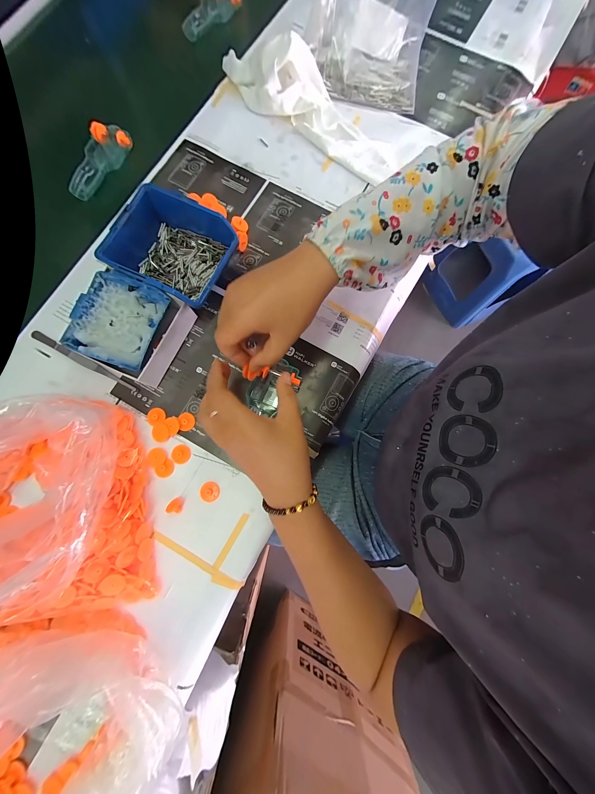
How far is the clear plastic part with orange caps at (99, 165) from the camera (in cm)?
37.8
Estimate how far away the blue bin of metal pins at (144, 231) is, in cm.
31.8
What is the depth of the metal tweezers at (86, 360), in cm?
31.8
